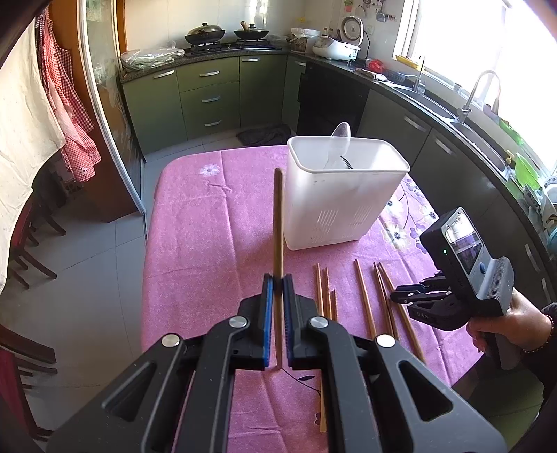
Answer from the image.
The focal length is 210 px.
1. Depth to pixel <191, 194>, please. Answer in centimeters. Just the number.
37.7
2. What is the Euclidean distance between pixel <297, 225> and pixel <191, 194> (centimeters)? Just the number.
22.4
3. What depth does the camera see pixel <250, 198> at (centimeters)? Just the number.
37.9
4. Does the camera see pixel <364, 242> from a shorter distance than pixel <112, 142>? Answer yes or no.
yes
5. nearer the camera? pixel <271, 409> or pixel <120, 162>
pixel <271, 409>
6. Estimate the distance from the camera to pixel <297, 225>. Answer in centimeters. Just the number.
26.5
7. What distance is there between pixel <271, 409> and pixel <112, 142> (centimeters)? Just the number.
119.0
8. distance from pixel <364, 242> to pixel <250, 198> (centimeters)? Just the number.
21.3
